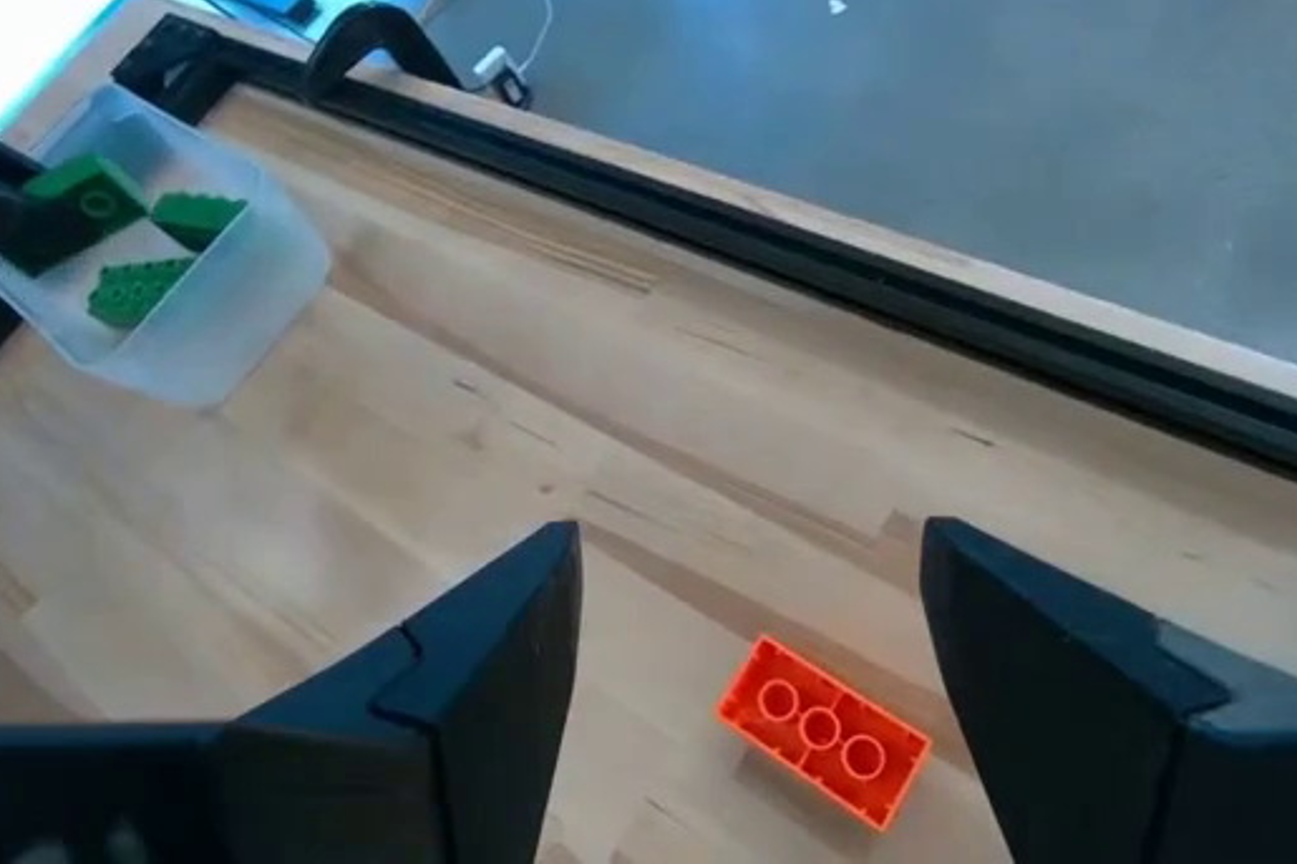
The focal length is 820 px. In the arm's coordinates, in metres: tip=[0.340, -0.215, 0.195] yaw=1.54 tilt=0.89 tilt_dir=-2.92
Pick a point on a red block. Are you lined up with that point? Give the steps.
Red block: at (822, 719)
Spot straight below the gripper: (883, 727)
Offset right in the picture ≈ -0.020 m
Offset up in the picture ≈ 0.003 m
Picture right, in the arm's axes = (cos(yaw), sin(yaw)) = (cos(1.54), sin(1.54)) = (0.031, 1.000)
Picture up, in the arm's axes = (-sin(yaw), cos(yaw)) = (-1.000, 0.031)
Move = offset right * picture right + offset up * picture up = -0.020 * (0.031, 1.000) + 0.003 * (-1.000, 0.031) = (-0.004, -0.020) m
New position = tip + move = (0.340, -0.215) + (-0.004, -0.020) = (0.336, -0.235) m
Length of the move = sqrt((-0.004)^2 + (-0.020)^2) = 0.02040 m
Lined up (within 0.02 m)? 0.02040 >= 0.02, so no
